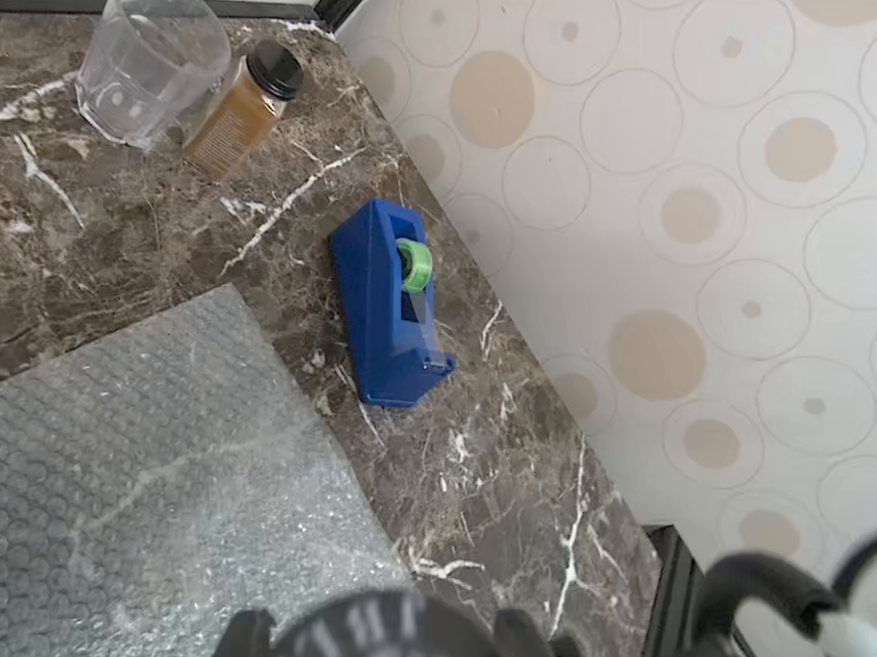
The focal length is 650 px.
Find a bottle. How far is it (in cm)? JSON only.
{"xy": [265, 86], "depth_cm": 46.3}
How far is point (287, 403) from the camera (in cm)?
47.1
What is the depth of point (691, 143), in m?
0.676
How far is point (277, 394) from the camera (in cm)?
47.0
